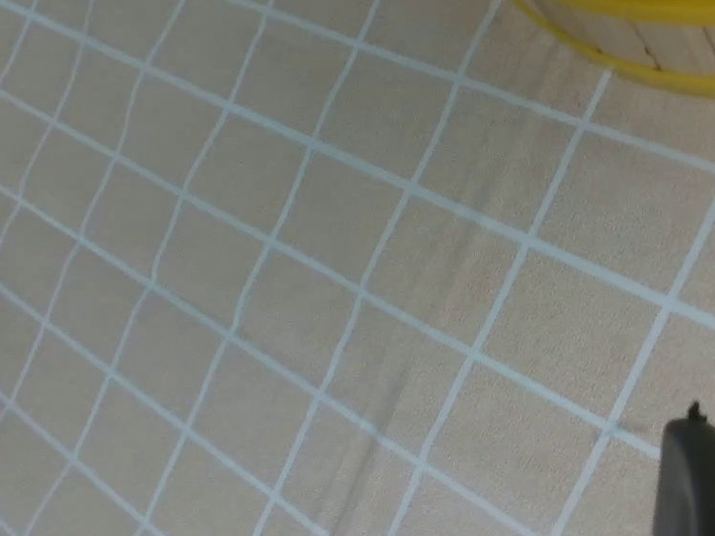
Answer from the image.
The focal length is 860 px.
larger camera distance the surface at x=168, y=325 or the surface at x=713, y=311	The surface at x=168, y=325.
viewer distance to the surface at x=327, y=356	0.31 meters.
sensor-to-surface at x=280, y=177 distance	0.33 meters.
